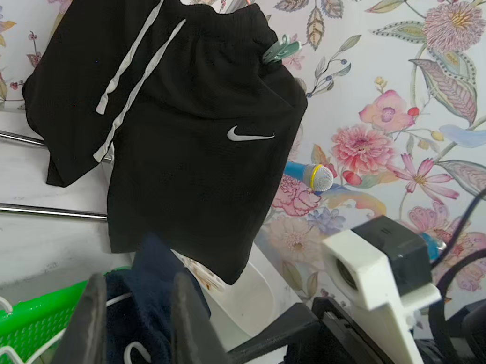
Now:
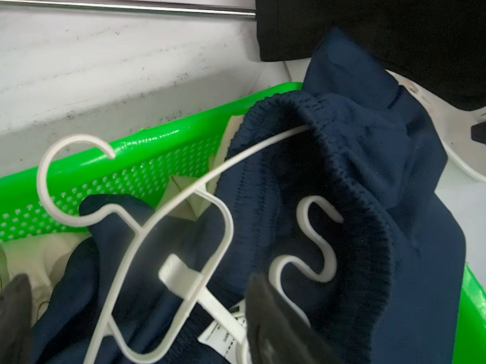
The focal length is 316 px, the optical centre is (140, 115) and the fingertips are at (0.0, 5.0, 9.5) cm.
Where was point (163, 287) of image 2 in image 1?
out of view
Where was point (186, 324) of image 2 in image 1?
out of view
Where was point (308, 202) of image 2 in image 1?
[130, 346]
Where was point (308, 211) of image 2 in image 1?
[130, 353]
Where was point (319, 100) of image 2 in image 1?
[136, 275]
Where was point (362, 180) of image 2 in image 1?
[161, 329]
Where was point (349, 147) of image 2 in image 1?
[154, 306]
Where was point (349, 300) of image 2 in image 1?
out of view
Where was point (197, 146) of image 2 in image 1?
[62, 315]
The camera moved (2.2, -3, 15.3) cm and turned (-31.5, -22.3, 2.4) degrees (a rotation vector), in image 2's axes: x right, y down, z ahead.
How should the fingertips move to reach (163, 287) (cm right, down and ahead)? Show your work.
Match in image 1: out of view, so can't triangulate
Depth by eye ≈ 18.0 cm
Right of the camera ≈ 1.3 cm
Down from the camera ≈ 9.2 cm
Offset = (right, down, depth) − fingertips = (1.3, 9.2, 18.0) − (0.0, 5.0, 9.5) = (1.3, 4.2, 8.5) cm
Between the fingers? no
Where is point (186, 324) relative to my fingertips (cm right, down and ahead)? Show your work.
Match in image 1: out of view, so can't triangulate
Depth by eye ≈ 16.7 cm
Right of the camera ≈ 2.5 cm
Down from the camera ≈ 10.4 cm
Offset = (right, down, depth) − fingertips = (2.5, 10.4, 16.7) − (0.0, 5.0, 9.5) = (2.5, 5.4, 7.2) cm
Between the fingers? no
